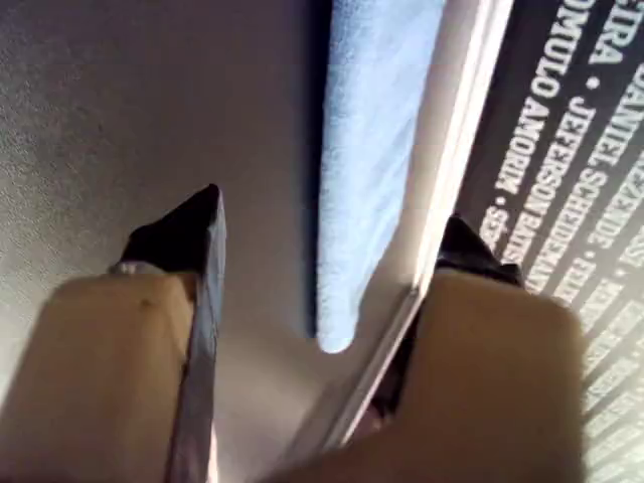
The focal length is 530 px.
Estimate, in the real 3D scene, the distance from the spot at (630, 81) to the spot at (575, 24). A rough figure will do.
8 cm
Tell me how far into the scene the spot at (575, 24) sits, measured from the camera. A rough figure will do.
51 cm
What's the range from the camera to the spot at (630, 81)? A rough figure will do.
52 cm
